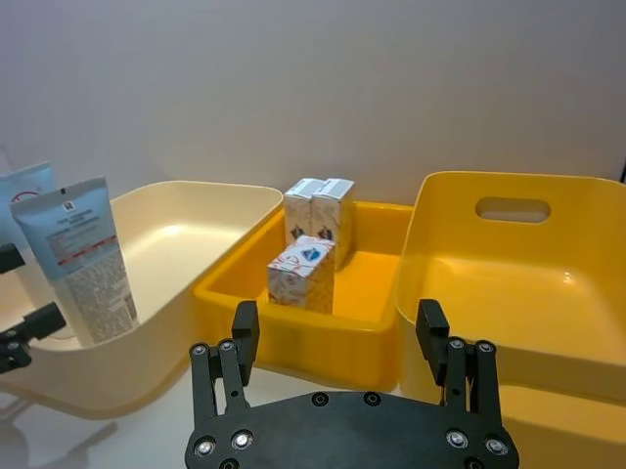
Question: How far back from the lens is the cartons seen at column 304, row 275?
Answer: 30 cm

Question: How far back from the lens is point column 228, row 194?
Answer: 58 cm

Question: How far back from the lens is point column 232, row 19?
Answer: 47 cm

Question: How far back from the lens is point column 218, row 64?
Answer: 50 cm

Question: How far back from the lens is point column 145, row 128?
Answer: 59 cm

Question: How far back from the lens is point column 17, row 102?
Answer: 65 cm

